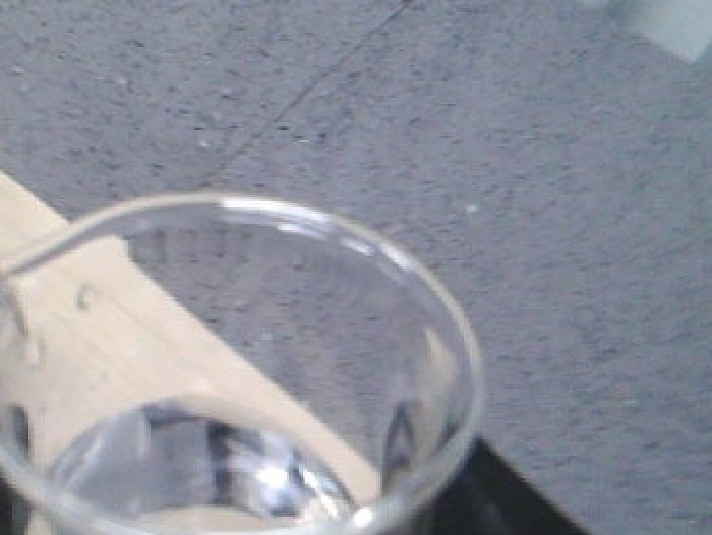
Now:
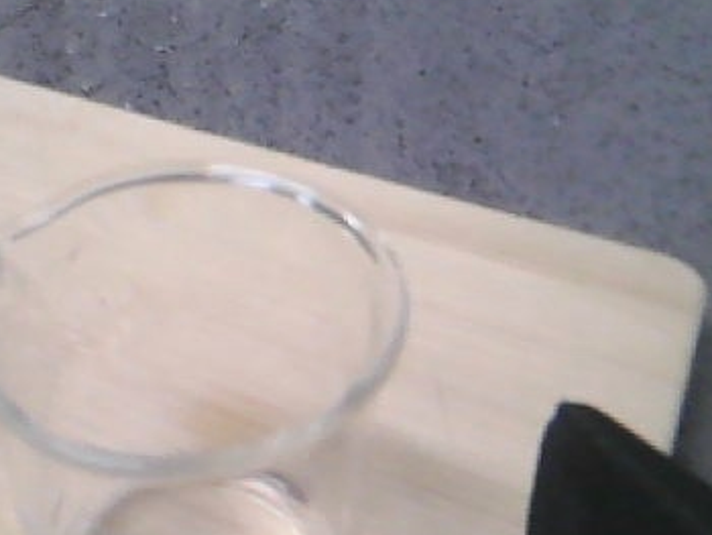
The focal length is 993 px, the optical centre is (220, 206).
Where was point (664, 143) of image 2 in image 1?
[674, 490]
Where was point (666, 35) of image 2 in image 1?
[700, 361]
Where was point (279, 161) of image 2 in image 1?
hidden
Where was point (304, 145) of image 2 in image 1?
hidden
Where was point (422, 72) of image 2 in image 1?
[508, 355]
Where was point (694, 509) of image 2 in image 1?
on the gripper
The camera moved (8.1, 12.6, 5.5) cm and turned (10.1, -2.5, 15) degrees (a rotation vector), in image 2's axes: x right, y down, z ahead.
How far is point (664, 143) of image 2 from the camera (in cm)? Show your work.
Same point in image 1: (674, 490)
Lens distortion: small
Without the rotation = (674, 490) rotated by (-10.1, 2.5, -15) degrees = (843, 550)
Shift in y = 550 - 143 = 407 px
Pixels from centre = 550 - 206 = 344 px
Depth = (focal length · move down - pixels from centre · move ahead) / shift = (993 · 12.6 - 344 · 5.5) / 407 = (12511.8 - 1892) / 407 = 10619.8 / 407 = 26.1 cm
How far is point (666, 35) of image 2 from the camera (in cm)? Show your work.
Same point in image 1: (700, 361)
Lens distortion: small
Without the rotation = (700, 361) rotated by (-10.1, 2.5, -15) degrees = (820, 405)
Shift in y = 405 - 35 = 370 px
Pixels from centre = 405 - 206 = 199 px
Depth = (focal length · move down - pixels from centre · move ahead) / shift = (993 · 12.6 - 199 · 5.5) / 370 = (12511.8 - 1094.5) / 370 = 11417.3 / 370 = 30.9 cm
